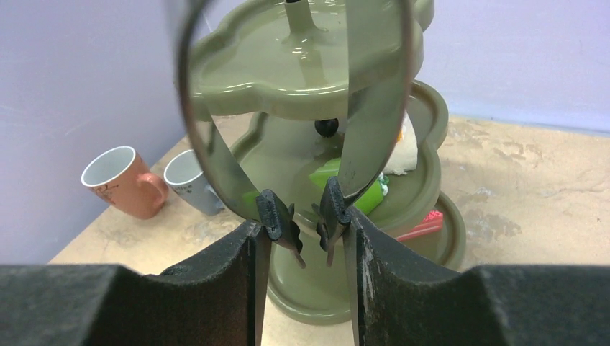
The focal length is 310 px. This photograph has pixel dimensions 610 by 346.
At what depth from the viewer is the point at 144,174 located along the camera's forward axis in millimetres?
452

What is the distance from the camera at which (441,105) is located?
12.08 inches

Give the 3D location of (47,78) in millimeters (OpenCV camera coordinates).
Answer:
(-409, -154, 479)

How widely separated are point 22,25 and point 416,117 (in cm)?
55.5

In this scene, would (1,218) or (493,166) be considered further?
(1,218)

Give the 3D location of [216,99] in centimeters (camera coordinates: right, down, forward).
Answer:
(-6.2, -5.1, 20.4)

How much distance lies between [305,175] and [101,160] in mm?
357

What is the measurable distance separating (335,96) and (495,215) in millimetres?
299

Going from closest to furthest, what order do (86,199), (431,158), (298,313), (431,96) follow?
(431,158) → (431,96) → (298,313) → (86,199)

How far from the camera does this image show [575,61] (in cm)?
40.0

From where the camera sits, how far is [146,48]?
0.591 m

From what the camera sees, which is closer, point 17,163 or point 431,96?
point 431,96

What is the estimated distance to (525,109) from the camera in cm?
47.1

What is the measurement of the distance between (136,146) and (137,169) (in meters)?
0.203

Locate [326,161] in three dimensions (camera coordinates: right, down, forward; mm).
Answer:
(15, -17, 300)

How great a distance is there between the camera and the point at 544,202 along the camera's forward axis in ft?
1.201

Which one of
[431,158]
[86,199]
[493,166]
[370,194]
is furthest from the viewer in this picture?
[86,199]

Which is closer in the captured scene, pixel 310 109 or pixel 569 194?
pixel 310 109

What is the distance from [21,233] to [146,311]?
2.089ft

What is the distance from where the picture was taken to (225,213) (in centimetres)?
47.5

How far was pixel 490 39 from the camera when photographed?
43.1 cm

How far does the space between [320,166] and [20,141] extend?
19.05 inches

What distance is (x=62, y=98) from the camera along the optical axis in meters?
0.500
